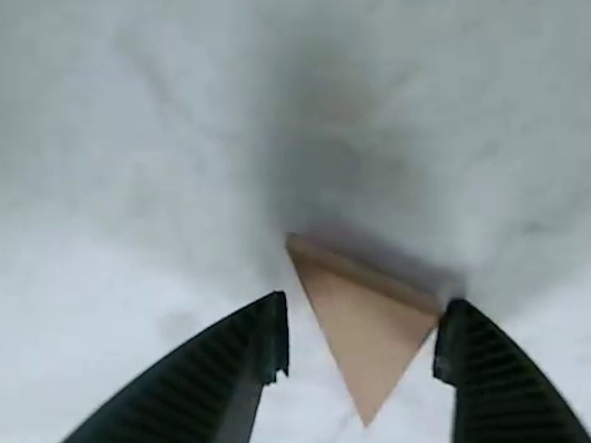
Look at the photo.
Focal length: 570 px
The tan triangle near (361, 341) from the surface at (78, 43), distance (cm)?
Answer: Approximately 9.4 centimetres.
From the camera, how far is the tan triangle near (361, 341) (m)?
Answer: 0.142 metres from the camera.
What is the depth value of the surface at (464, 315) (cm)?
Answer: Maybe 11.7 centimetres.
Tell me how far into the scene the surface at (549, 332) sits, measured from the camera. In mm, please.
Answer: Around 137 millimetres.
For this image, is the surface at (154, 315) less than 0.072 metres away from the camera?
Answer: no
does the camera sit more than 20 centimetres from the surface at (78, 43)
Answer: no
